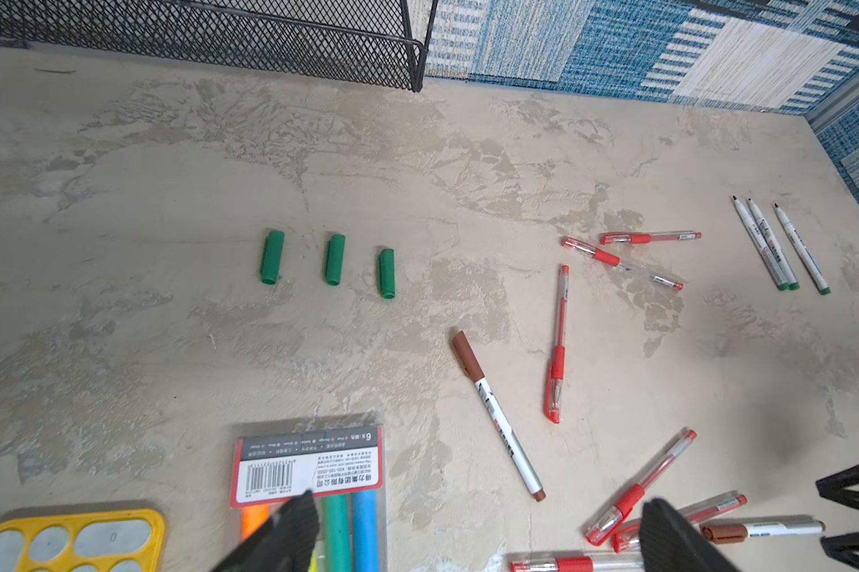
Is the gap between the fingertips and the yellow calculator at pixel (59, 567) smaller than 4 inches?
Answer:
No.
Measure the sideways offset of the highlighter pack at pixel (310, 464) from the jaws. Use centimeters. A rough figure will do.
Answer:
11 centimeters left.
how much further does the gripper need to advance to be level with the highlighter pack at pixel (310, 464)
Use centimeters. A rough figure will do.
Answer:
12 centimeters.
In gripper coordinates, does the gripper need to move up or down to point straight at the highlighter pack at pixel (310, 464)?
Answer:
Down.
